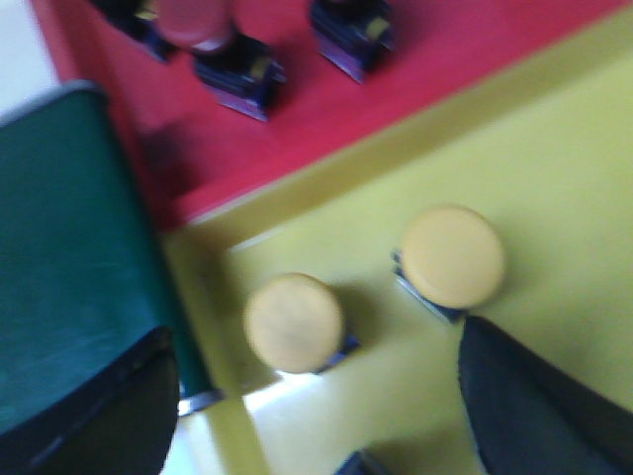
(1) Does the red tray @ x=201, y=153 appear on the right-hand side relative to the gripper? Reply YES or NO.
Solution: NO.
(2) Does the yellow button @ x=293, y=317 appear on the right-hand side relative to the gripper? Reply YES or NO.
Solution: NO.
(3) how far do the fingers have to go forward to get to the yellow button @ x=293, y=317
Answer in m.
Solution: Approximately 0.066 metres.
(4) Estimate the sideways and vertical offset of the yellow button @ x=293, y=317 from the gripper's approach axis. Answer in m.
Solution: The gripper should go 0.011 metres left and 0.028 metres down.
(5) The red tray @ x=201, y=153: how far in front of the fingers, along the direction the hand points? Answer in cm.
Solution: Close to 19.1 centimetres.
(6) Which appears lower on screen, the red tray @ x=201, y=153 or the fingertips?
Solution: In the image, the fingertips appear lower than the red tray @ x=201, y=153.
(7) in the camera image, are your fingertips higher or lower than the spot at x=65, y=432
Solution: The fingertips are higher in the camera image.
